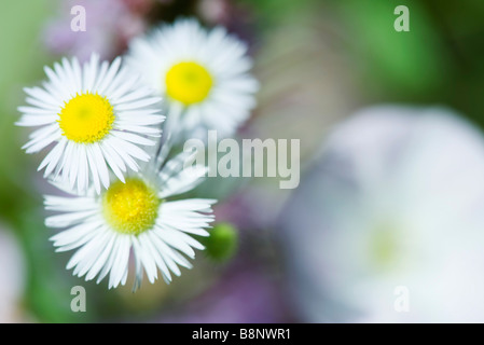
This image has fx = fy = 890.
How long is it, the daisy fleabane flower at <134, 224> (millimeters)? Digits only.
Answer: 17
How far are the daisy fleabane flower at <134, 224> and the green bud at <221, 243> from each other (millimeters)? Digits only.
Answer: 14
